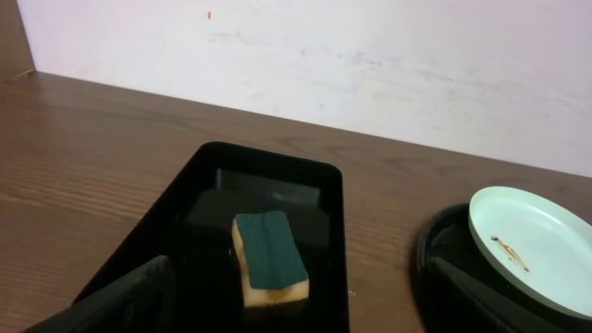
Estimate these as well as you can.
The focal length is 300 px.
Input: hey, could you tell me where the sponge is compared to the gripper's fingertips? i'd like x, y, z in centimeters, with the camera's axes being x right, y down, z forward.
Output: (-2.0, 6.0, 16.2)
